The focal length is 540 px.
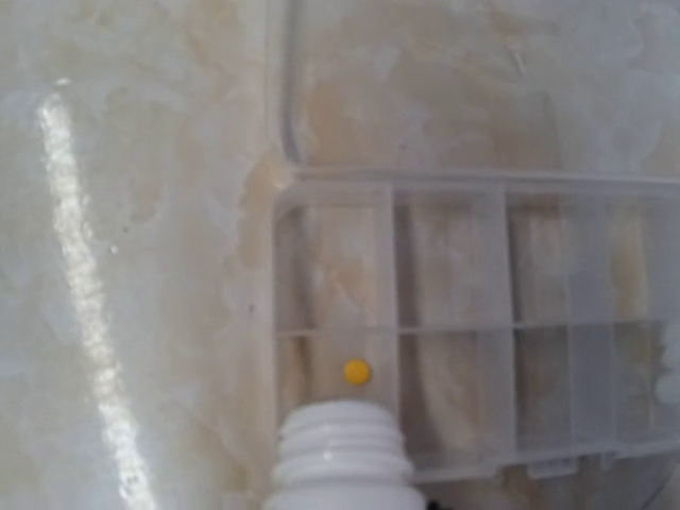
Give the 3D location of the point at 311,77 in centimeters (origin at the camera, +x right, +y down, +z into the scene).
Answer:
(-0.6, -4.5, 13.4)

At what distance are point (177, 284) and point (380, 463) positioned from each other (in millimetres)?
65

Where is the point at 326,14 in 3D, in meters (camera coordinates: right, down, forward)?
(-0.002, -0.064, 0.136)

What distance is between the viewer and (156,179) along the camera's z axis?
0.127 metres

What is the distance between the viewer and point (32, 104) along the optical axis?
4.96 inches

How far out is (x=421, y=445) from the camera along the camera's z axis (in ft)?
0.408

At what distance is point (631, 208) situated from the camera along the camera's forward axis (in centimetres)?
13.8

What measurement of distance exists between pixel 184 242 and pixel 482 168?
0.076 m

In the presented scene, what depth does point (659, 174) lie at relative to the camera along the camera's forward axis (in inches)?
5.53

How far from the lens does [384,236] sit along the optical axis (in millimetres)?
130

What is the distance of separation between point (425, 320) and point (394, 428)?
4.0 cm

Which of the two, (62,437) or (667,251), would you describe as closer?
(62,437)

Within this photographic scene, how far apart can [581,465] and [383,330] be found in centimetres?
6.4

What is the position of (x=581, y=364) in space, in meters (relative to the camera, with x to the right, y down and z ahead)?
(0.064, 0.028, 0.131)

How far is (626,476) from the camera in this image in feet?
0.423

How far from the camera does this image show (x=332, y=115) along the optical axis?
13.3 cm

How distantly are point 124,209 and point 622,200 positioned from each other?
0.130 m

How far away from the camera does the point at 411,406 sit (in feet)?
0.412

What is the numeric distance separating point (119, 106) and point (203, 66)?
0.023m
